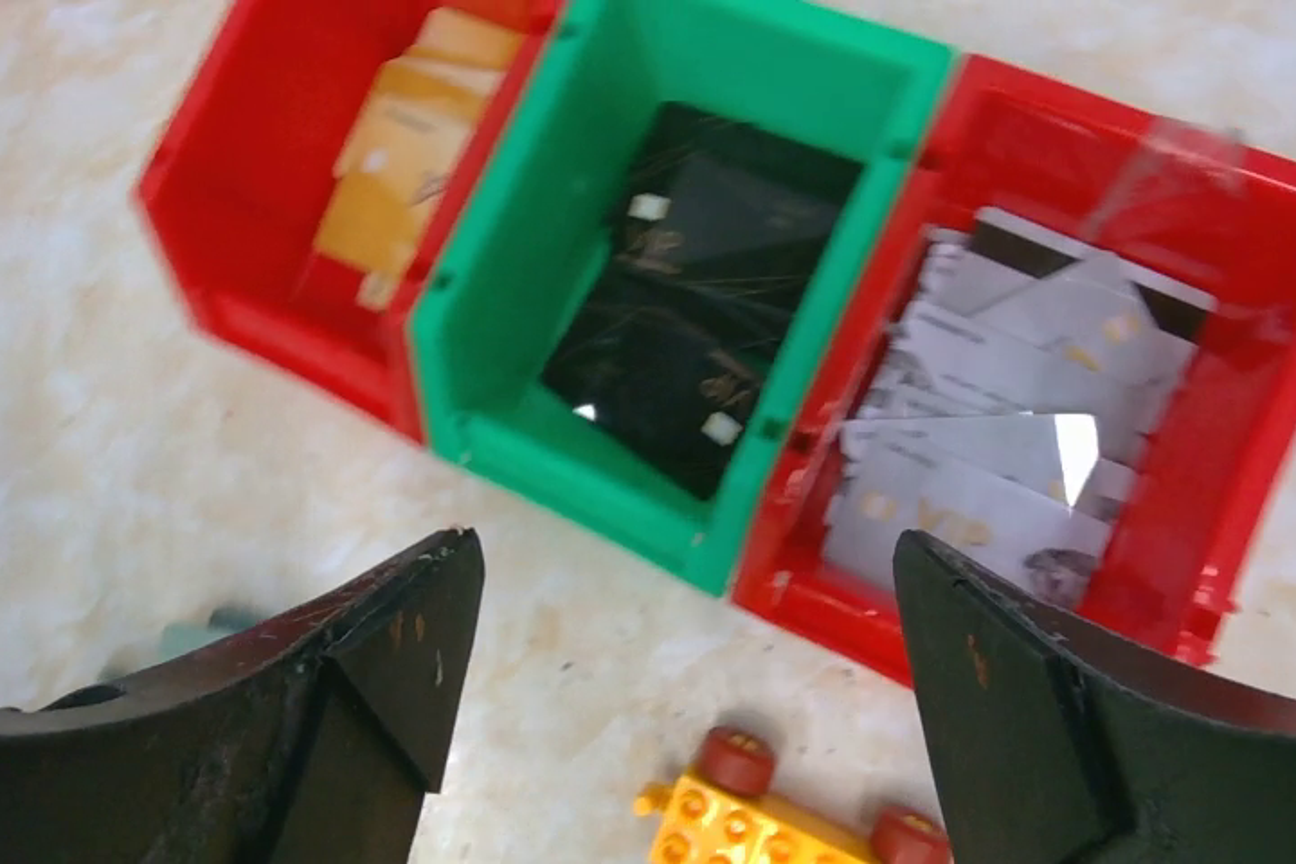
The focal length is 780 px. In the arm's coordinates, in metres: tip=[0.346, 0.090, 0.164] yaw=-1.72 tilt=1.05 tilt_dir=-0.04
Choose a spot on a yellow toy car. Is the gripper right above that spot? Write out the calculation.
Yellow toy car: at (731, 827)
Spot straight below the gripper: (746, 554)
Gap right in the image ≈ -0.011 m
Gap up in the image ≈ -0.091 m
Image right, in the arm's axes = (cos(yaw), sin(yaw)) = (cos(-1.72), sin(-1.72)) = (-0.149, -0.989)
Image up, in the arm's axes = (-sin(yaw), cos(yaw)) = (0.989, -0.149)
Move = gap right × image right + gap up × image up = -0.011 × (-0.149, -0.989) + (-0.091) × (0.989, -0.149) = (-0.088, 0.024) m
Goal = tip + move = (0.346, 0.090) + (-0.088, 0.024) = (0.258, 0.114) m
Length of the move = √((-0.088)² + 0.024²) = 0.091 m
Lined up (within 0.02 m)? 0.091 ≥ 0.02, so no
